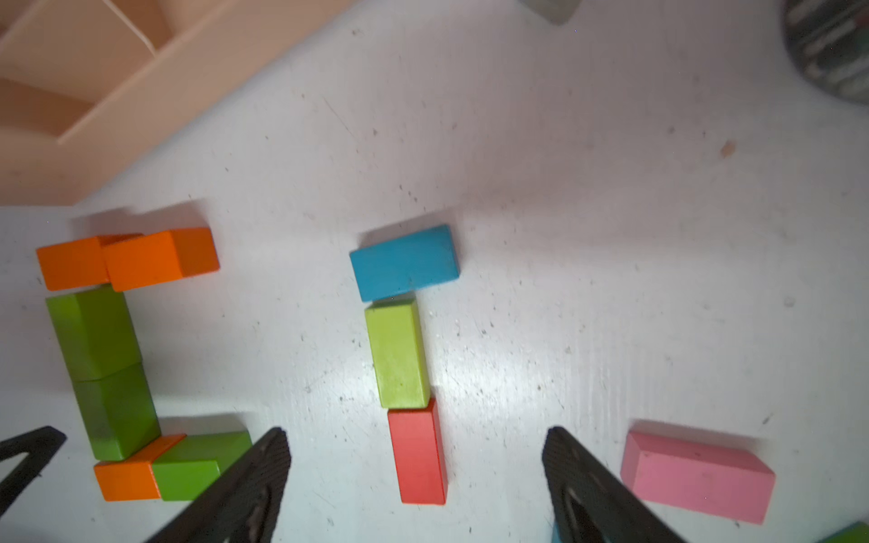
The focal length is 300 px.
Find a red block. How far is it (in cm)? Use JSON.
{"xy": [419, 453], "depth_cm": 19.1}
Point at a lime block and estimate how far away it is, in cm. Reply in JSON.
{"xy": [398, 353], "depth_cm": 18.4}
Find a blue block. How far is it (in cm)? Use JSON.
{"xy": [405, 261], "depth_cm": 17.2}
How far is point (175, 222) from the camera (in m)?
0.217
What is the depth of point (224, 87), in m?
0.183
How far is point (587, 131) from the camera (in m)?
0.158
